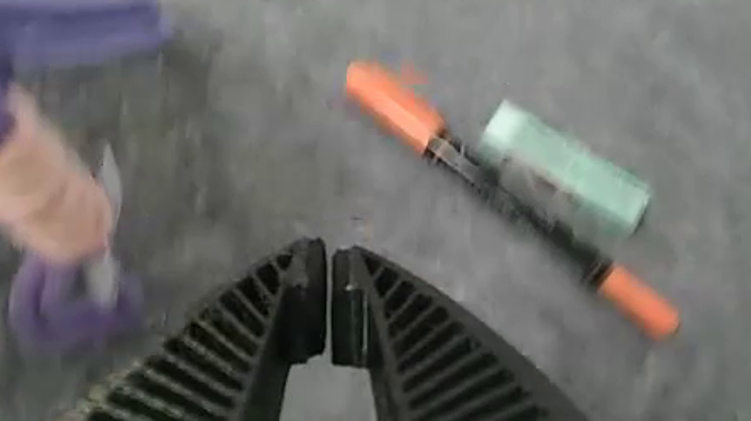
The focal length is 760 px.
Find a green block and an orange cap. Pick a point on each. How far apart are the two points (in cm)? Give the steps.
Green block: at (604, 191), depth ≈ 26.4 cm
Orange cap: at (376, 87), depth ≈ 27.9 cm
Gap across the image ≈ 8.8 cm
Depth gap = 27.9 - 26.4 = 1.5 cm
Total distance = sqrt(gap across the image^2 + depth gap^2) = sqrt(8.8^2 + 1.5^2) = 8.9 cm
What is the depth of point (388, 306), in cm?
11.4
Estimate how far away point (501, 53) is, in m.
0.31
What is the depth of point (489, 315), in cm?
25.1
